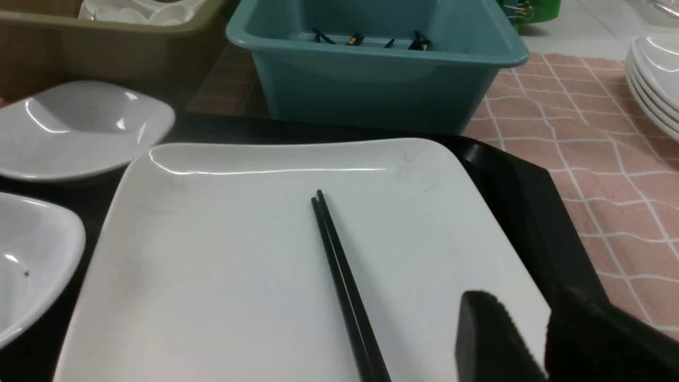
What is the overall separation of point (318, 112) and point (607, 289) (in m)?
0.258

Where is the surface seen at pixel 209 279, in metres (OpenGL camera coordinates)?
(-0.086, -0.049, -0.294)

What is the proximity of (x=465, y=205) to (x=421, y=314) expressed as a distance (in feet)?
0.360

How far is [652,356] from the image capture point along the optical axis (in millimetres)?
84

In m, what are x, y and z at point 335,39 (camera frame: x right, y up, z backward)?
(-0.018, 0.205, -0.615)

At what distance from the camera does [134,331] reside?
260 mm

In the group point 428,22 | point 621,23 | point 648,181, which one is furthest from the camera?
point 621,23

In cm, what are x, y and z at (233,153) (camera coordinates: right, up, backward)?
(-9.0, 3.6, -37.2)

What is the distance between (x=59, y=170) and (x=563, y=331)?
37.1cm

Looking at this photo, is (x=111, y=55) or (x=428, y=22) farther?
(x=428, y=22)

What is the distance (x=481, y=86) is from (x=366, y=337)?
0.221 meters

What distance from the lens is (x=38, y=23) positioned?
1.175ft

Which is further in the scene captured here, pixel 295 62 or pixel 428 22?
pixel 428 22

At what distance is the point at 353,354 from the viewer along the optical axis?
26.0cm

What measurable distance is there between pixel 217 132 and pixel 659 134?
1.433 feet

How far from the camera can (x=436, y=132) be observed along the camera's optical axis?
43.0 cm

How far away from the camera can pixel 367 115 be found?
1.359ft

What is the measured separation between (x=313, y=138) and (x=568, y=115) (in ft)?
0.936

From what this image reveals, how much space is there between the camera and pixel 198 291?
28.7 cm

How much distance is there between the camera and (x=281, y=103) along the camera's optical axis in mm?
406

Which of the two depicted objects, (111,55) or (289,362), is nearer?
(289,362)

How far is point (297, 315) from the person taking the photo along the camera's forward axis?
27.8 centimetres

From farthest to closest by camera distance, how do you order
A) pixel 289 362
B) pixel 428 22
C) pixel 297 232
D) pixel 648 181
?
1. pixel 428 22
2. pixel 648 181
3. pixel 297 232
4. pixel 289 362
